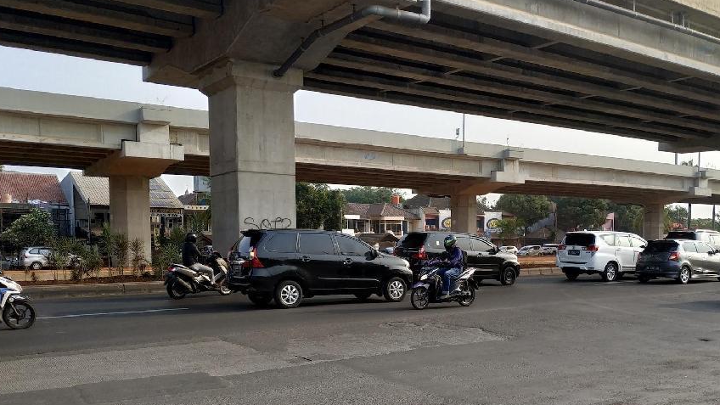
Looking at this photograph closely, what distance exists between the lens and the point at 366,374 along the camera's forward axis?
7290mm

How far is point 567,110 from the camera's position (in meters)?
27.1

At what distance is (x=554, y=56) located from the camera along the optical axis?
62.6 ft

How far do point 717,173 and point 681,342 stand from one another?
54.2 metres

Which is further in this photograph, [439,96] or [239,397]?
[439,96]

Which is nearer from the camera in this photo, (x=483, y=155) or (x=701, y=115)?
(x=701, y=115)

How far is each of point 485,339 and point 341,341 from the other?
2148mm

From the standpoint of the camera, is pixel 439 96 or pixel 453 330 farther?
pixel 439 96

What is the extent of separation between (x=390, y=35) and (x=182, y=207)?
1765 inches

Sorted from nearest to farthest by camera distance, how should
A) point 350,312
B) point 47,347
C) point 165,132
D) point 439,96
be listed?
point 47,347 < point 350,312 < point 439,96 < point 165,132

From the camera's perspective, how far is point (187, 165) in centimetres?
3665

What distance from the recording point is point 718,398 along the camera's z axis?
6.18 meters

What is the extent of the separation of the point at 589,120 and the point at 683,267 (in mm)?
10121

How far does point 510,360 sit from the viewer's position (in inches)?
317

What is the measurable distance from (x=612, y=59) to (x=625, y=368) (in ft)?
48.8

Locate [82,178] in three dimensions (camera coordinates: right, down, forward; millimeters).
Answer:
(-24640, -2118, 59682)

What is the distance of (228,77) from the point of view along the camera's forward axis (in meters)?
17.7

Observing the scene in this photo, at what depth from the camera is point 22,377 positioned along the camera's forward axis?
289 inches

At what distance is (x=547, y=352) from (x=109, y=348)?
5899 mm

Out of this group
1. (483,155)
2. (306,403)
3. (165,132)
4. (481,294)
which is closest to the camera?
(306,403)

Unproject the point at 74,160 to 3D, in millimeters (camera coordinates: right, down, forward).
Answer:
(-14955, -2229, 35177)

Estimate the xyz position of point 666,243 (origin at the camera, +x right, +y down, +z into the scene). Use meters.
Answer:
(9.90, 1.31, 20.40)

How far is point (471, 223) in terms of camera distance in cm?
5299
